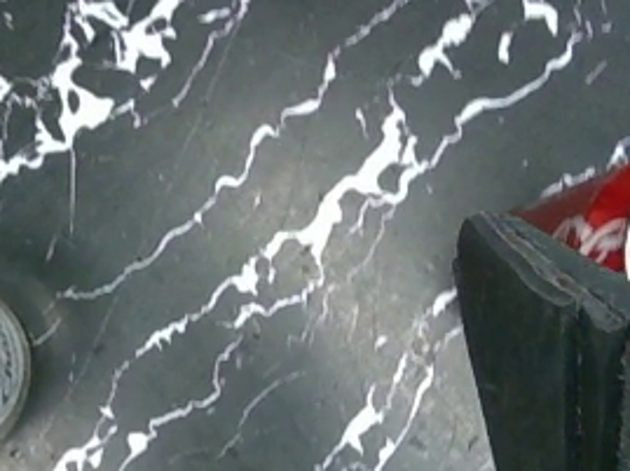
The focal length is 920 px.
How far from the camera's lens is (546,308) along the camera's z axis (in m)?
0.115

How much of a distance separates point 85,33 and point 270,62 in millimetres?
72

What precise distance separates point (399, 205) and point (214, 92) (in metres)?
0.081

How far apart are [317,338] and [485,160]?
3.61 inches

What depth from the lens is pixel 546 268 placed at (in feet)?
0.395

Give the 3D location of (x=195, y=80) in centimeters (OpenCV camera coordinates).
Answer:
(-4.6, -5.9, 34.6)

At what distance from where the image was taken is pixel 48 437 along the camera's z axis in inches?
13.02

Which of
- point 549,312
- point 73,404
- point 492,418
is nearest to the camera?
point 549,312

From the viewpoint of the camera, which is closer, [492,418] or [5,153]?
[492,418]

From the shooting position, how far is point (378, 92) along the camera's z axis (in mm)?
351

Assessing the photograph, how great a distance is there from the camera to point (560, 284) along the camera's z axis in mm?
114

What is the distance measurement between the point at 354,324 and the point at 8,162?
0.142m

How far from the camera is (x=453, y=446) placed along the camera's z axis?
0.342 metres

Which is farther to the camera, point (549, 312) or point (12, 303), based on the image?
point (12, 303)

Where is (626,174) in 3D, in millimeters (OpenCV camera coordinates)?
(82, -17, 249)

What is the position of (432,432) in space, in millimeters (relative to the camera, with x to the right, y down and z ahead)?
(41, 69, 342)

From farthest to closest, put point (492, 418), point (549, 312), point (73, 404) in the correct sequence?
point (73, 404)
point (492, 418)
point (549, 312)

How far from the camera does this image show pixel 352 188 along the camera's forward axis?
347mm

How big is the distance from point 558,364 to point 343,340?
0.231 m

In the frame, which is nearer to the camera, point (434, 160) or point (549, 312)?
point (549, 312)

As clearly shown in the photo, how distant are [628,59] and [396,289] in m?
0.127

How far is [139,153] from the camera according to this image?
0.342m

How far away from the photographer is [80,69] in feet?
1.125
